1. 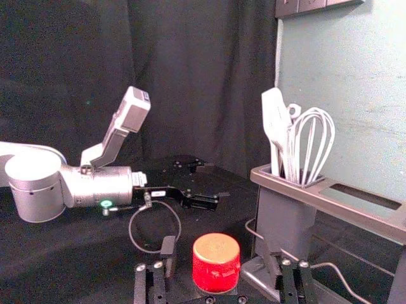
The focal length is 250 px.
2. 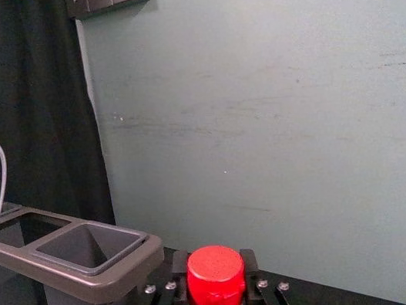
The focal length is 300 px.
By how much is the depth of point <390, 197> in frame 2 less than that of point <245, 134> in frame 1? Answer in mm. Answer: 336 mm.
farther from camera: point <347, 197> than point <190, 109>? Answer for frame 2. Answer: No.
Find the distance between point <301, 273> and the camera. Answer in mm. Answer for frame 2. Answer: 726 mm.
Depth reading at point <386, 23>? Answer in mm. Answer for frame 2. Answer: 528 mm.
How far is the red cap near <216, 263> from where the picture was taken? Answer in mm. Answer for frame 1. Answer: 140 mm.
